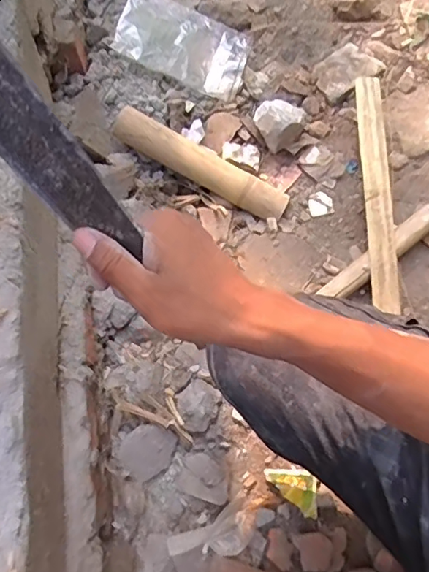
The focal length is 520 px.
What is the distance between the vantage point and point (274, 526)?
25.99 inches

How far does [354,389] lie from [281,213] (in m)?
0.490

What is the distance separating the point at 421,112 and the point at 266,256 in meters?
0.376

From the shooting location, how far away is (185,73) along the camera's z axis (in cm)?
85.2

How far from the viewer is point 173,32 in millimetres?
856

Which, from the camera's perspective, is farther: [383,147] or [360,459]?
[383,147]

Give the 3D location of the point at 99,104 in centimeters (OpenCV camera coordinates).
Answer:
(-17.5, -27.4, 78.9)

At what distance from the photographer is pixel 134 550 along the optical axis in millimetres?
645

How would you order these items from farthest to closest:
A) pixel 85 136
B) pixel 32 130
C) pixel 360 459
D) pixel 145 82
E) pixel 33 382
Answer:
pixel 145 82 → pixel 85 136 → pixel 33 382 → pixel 360 459 → pixel 32 130

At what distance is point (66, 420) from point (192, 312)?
12.14 inches

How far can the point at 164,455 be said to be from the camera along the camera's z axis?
2.227 ft

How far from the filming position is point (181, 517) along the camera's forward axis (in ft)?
2.179

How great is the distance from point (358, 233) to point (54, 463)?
533 mm

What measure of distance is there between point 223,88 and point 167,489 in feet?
2.061

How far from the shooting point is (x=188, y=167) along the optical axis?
2.590 feet

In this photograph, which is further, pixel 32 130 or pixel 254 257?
pixel 254 257

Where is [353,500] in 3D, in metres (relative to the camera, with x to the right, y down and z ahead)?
(0.118, 0.182, 0.440)

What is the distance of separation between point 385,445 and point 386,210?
43.2cm

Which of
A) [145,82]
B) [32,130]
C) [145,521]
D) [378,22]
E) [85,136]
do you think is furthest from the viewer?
[378,22]

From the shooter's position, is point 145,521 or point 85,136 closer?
point 145,521

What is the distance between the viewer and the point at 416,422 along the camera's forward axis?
0.331 metres

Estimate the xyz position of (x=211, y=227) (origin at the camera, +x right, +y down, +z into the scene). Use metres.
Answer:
(-0.004, -0.088, 0.786)

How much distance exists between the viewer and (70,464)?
1.801 feet
